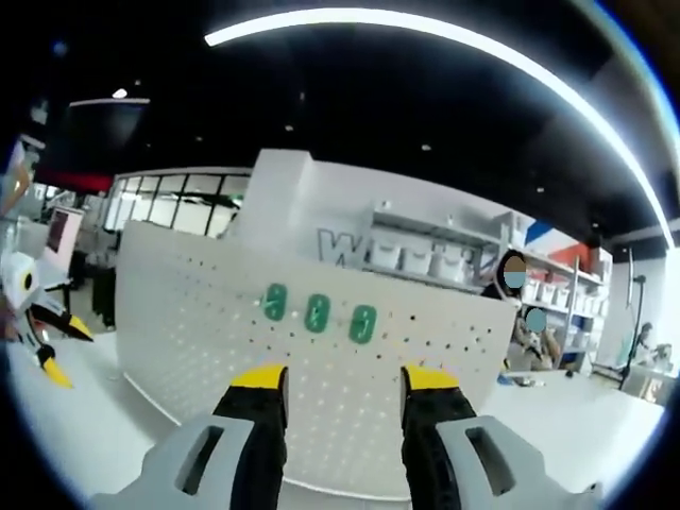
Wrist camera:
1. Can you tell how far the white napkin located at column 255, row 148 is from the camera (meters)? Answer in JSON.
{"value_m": null}
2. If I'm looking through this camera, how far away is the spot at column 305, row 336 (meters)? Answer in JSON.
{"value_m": 0.25}
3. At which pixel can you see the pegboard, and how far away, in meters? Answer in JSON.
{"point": [191, 319], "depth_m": 0.27}
